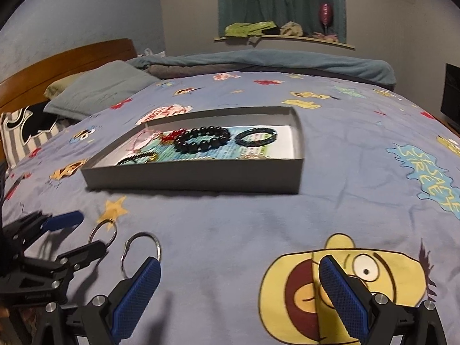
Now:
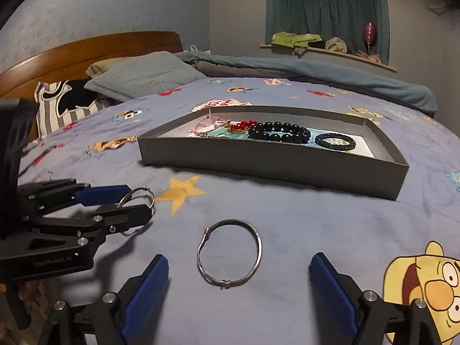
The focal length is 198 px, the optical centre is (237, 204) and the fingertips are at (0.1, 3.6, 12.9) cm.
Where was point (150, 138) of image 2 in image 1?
[88, 169]
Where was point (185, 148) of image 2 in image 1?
[115, 174]
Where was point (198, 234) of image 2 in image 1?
[123, 247]
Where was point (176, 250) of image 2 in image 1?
[110, 262]
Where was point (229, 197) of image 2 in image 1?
[144, 213]
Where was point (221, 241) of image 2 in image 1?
[137, 250]
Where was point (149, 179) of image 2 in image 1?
[92, 203]
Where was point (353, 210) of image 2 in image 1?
[242, 211]
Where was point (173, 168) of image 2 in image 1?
[108, 191]
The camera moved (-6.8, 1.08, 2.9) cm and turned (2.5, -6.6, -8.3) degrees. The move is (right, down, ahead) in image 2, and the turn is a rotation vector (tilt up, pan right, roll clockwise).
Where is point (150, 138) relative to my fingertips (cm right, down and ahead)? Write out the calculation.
Match in image 1: (88, 169)
Lens distortion: too large to triangulate
Depth by eye: about 20.3 cm
Right of the camera: about -10.0 cm
Down from the camera: about -7.6 cm
Offset = (right, down, depth) - fingertips = (-10.0, -7.6, 20.3) - (0.1, 3.6, 12.9) = (-10.1, -11.2, 7.4) cm
Between the fingers? no
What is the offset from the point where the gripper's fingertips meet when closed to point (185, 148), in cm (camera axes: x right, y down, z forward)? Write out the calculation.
Match in image 1: (115, 174)
Lens distortion: too large to triangulate
Depth by eye: about 19.2 cm
Right of the camera: about -5.3 cm
Down from the camera: about -5.8 cm
Offset = (right, down, depth) - fingertips = (-5.3, -5.8, 19.2) - (0.1, 3.6, 12.9) = (-5.4, -9.4, 6.3) cm
Between the fingers? no
